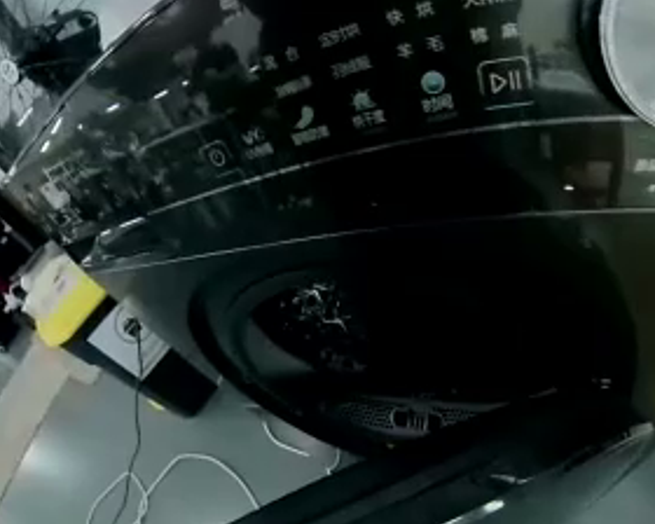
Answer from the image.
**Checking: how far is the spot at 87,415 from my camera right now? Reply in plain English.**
Its depth is about 1353 mm.

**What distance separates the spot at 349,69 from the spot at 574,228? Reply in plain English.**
About 121 mm apart.

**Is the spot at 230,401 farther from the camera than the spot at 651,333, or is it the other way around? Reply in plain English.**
The spot at 230,401 is further.

